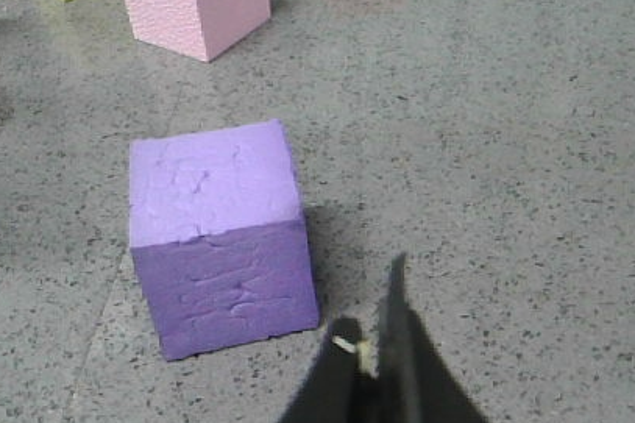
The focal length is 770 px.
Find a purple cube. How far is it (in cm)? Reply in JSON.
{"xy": [219, 234], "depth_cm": 25.7}
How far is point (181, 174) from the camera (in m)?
0.28
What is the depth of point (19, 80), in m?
0.45
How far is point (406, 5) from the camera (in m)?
0.50
